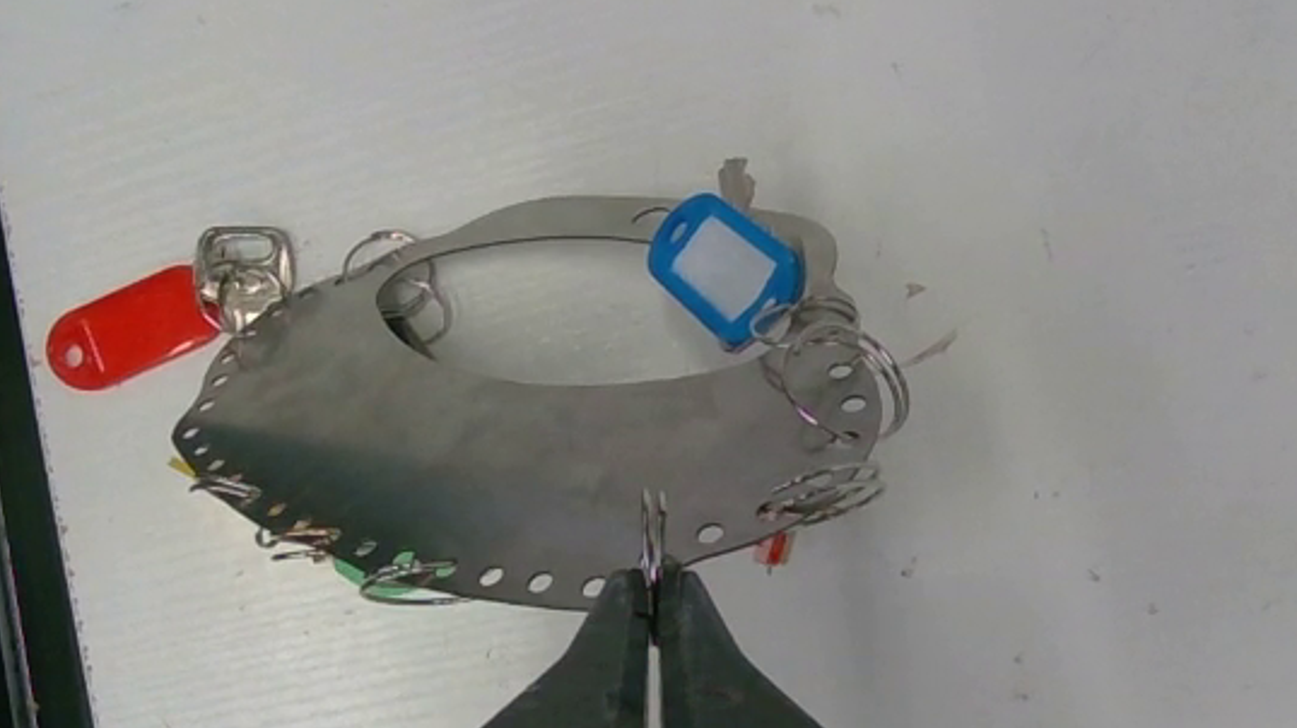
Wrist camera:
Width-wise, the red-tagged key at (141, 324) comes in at 2.2 centimetres.
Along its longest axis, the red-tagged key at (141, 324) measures 4.3 centimetres.
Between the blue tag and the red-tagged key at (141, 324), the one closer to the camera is the blue tag.
